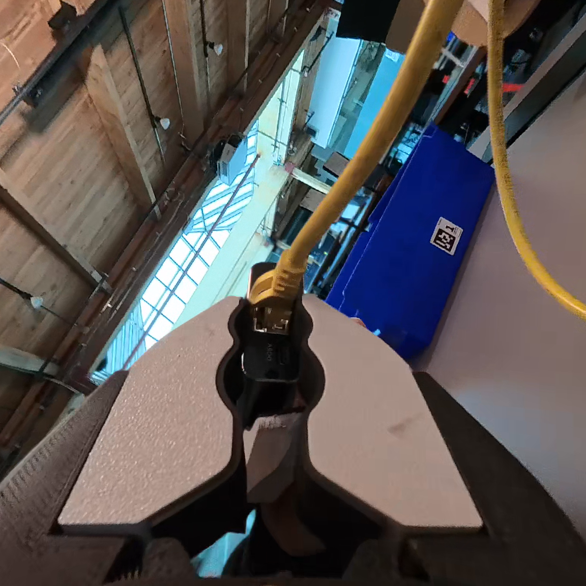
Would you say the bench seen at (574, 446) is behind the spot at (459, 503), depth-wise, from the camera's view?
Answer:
Yes
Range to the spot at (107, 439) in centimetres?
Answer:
7.3 centimeters
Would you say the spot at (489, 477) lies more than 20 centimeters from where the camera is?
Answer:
No
